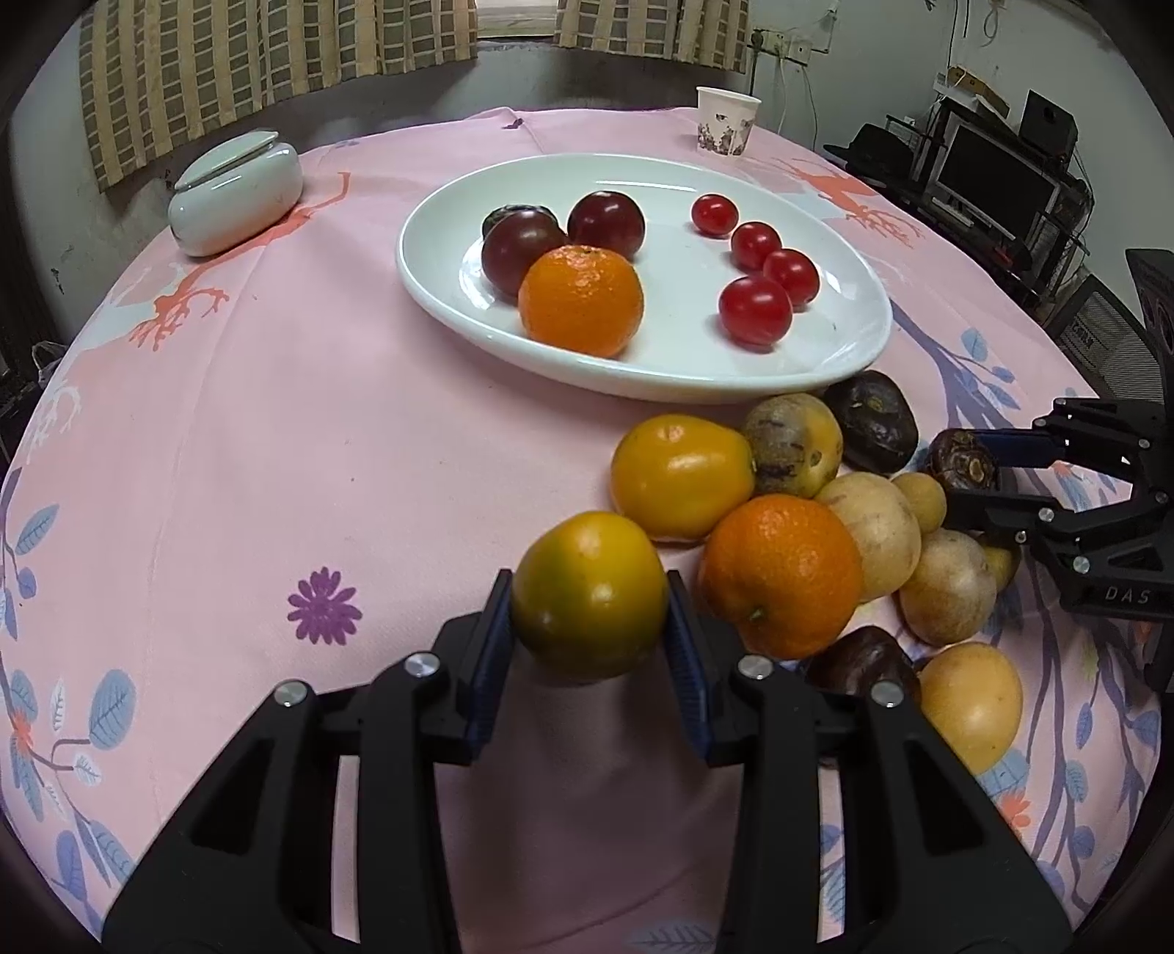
Distance of the yellow-green fruit from the lens?
9.2 cm
Does the yellow-green fruit measure less than 2 cm from side to side?
no
Depth of the pink cloth from the viewer?
14.5 cm
